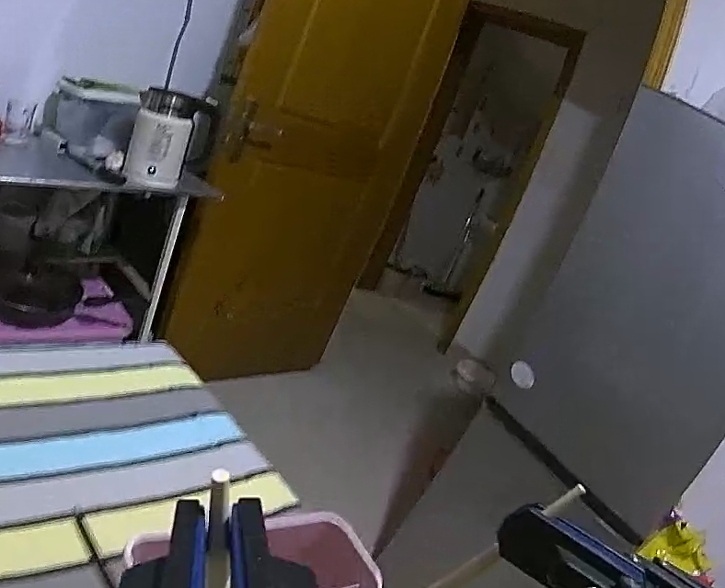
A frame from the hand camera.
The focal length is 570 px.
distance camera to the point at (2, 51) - 1.20 m
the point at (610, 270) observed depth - 1.07 m
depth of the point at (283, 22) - 1.42 m
